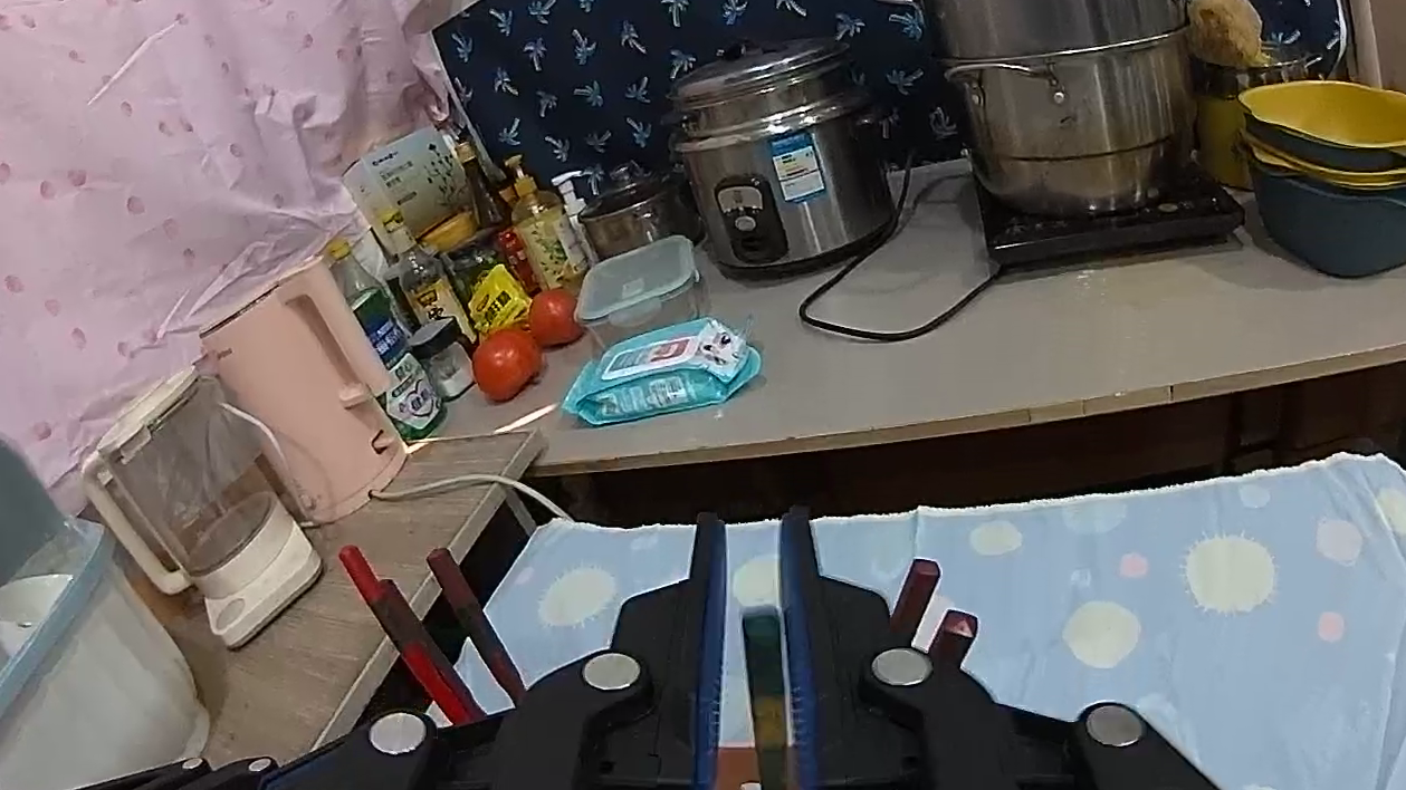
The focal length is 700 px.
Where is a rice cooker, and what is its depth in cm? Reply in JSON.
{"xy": [780, 141], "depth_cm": 74.2}
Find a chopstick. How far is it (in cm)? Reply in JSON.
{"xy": [432, 670], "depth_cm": 20.6}
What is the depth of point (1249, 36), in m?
0.563
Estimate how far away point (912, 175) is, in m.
1.034
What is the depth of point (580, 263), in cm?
102.5
